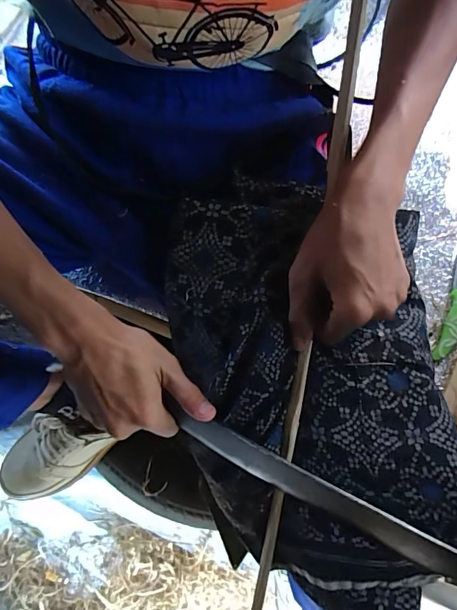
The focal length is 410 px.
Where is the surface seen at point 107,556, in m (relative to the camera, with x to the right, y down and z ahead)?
(-0.260, 0.546, 0.870)

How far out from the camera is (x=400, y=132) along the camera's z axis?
0.967 feet

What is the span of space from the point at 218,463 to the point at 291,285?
0.171m

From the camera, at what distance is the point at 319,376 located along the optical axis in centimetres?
32.4

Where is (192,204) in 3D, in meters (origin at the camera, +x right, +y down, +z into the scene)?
(-0.030, -0.082, 0.345)

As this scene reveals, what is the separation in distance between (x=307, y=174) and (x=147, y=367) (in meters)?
0.227

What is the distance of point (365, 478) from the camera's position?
1.000 feet

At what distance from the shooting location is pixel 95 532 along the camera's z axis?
0.892m

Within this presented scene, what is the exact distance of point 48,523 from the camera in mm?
921

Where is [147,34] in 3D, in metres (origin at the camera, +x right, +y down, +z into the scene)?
(-0.051, -0.174, 0.276)

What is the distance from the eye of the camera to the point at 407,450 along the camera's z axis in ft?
0.987

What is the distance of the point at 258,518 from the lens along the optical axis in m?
0.336

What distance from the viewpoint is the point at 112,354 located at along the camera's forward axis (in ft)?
1.070

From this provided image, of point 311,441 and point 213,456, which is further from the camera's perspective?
point 213,456

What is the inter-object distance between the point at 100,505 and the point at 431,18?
38.76 inches

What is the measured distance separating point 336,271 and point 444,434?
156 mm

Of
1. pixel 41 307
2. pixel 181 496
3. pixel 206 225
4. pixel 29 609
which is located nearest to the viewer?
pixel 41 307

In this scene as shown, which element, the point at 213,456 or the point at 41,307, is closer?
the point at 41,307

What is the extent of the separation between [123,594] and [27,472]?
1.506ft

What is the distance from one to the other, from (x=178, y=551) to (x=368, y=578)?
653 millimetres

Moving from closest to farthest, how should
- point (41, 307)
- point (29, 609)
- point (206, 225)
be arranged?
point (41, 307) → point (206, 225) → point (29, 609)

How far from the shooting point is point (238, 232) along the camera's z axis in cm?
34.3

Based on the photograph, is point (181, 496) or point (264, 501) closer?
point (264, 501)
